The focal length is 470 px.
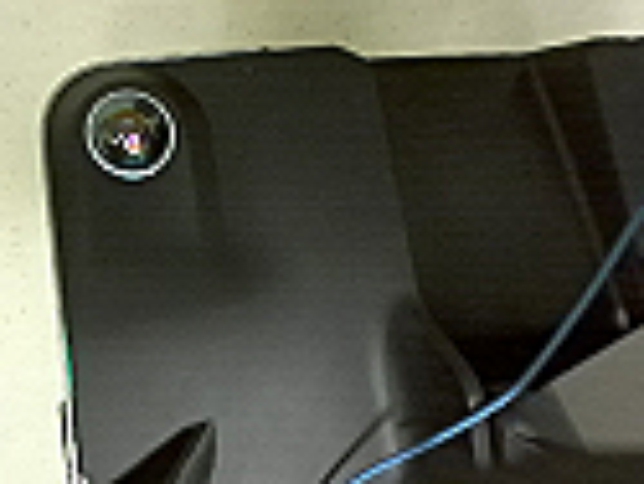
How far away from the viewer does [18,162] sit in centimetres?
51.0

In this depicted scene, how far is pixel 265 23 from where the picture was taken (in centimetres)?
61.1

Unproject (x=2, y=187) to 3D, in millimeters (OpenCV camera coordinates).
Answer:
(-365, -62, 503)

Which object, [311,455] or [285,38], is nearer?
[311,455]

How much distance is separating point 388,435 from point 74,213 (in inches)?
9.18

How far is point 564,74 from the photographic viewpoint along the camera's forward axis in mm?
417

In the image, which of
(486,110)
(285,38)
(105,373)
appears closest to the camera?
(105,373)

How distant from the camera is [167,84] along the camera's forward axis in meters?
0.287

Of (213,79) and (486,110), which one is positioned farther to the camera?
(486,110)

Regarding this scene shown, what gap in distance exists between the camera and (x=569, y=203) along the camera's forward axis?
1.359 ft

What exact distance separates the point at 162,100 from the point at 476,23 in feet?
1.934

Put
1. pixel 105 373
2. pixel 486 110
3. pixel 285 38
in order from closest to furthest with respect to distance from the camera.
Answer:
pixel 105 373, pixel 486 110, pixel 285 38

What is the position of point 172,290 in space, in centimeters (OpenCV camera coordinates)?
(-9.1, 3.0, 27.8)

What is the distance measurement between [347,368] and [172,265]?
4.97 inches

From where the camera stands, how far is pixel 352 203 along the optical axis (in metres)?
0.315

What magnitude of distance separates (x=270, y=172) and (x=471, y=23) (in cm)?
55.3

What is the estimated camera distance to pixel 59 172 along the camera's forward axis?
265 millimetres

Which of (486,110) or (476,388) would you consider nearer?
(476,388)

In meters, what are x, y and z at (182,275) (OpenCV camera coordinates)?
(-0.086, 0.021, 0.281)

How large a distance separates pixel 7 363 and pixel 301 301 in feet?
1.326

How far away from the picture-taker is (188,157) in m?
0.289

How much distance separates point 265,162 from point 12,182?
37.8 cm

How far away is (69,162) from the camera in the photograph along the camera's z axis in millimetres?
267
